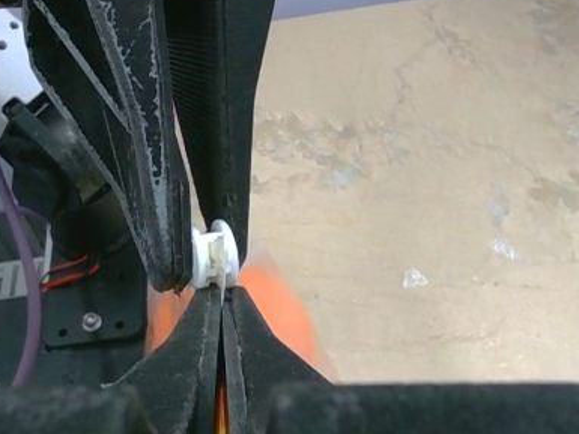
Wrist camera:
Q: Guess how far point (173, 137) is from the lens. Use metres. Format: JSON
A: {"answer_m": 0.137}
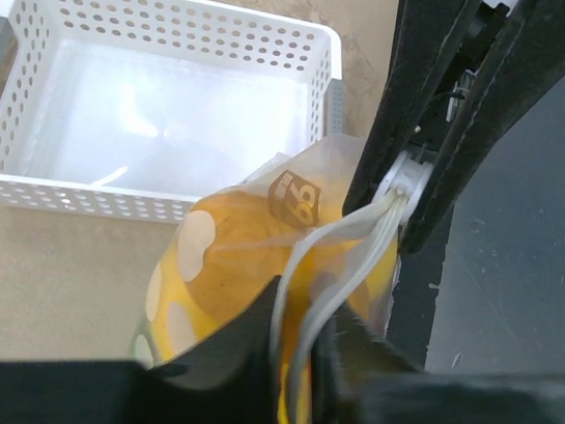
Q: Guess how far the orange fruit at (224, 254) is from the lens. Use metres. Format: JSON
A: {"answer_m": 0.158}
